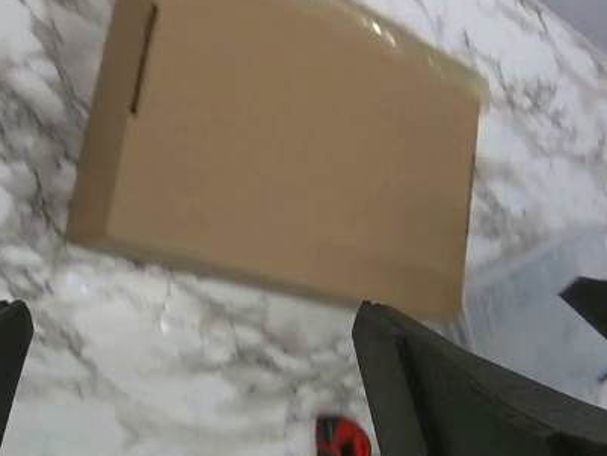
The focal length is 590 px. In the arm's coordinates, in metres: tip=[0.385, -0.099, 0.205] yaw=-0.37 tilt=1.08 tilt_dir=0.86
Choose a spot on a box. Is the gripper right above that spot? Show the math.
Box: at (280, 141)
Going straight down, the gripper lands at: (10, 313)
Offset right in the picture ≈ 0.127 m
Offset up in the picture ≈ 0.094 m
Picture right, in the arm's axes = (cos(yaw), sin(yaw)) = (cos(-0.37), sin(-0.37)) = (0.932, -0.362)
Picture up, in the arm's axes = (-sin(yaw), cos(yaw)) = (0.362, 0.932)
Move = offset right · picture right + offset up · picture up = 0.127 · (0.932, -0.362) + 0.094 · (0.362, 0.932) = (0.152, 0.042) m
Goal = tip + move = (0.385, -0.099) + (0.152, 0.042) = (0.537, -0.057) m
Length of the move = √(0.152² + 0.042²) = 0.158 m
Lined up (within 0.02 m)? 0.158 ≥ 0.02, so no
